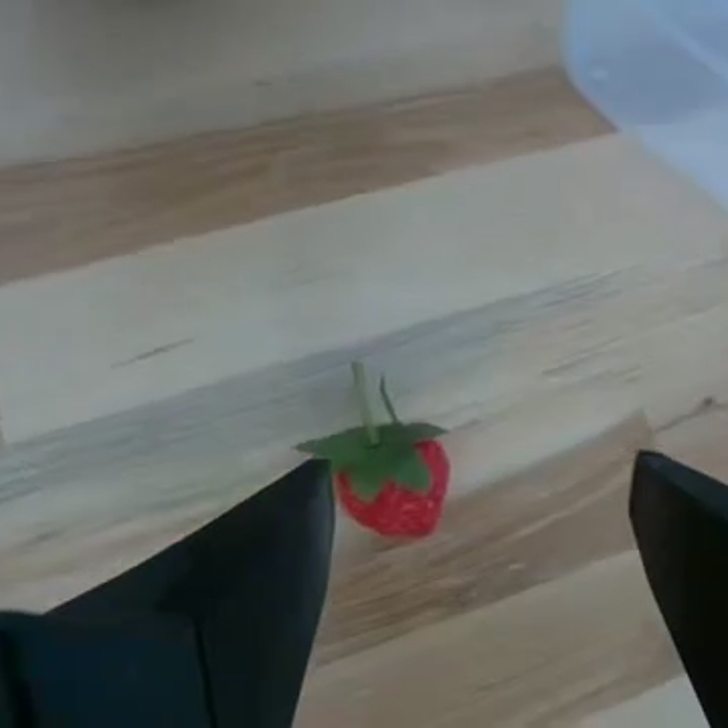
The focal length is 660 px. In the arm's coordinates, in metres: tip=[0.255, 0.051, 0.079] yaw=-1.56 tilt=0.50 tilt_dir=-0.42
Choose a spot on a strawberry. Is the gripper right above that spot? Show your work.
Strawberry: at (387, 458)
Going straight down, the gripper lands at: (395, 466)
Error right in the image: about -0.001 m
Error up in the image: about 0.002 m
Image right, in the arm's axes = (cos(yaw), sin(yaw)) = (cos(-1.56), sin(-1.56)) = (0.011, -1.000)
Image up, in the arm's axes = (-sin(yaw), cos(yaw)) = (1.000, 0.011)
Move = error right * image right + error up * image up = -0.001 * (0.011, -1.000) + 0.002 * (1.000, 0.011) = (0.002, 0.001) m
New position = tip + move = (0.255, 0.051) + (0.002, 0.001) = (0.257, 0.052) m
Length of the move = sqrt(0.002^2 + 0.001^2) = 0.002 m
Lined up (within 0.02 m)? 0.002 < 0.02, so yes
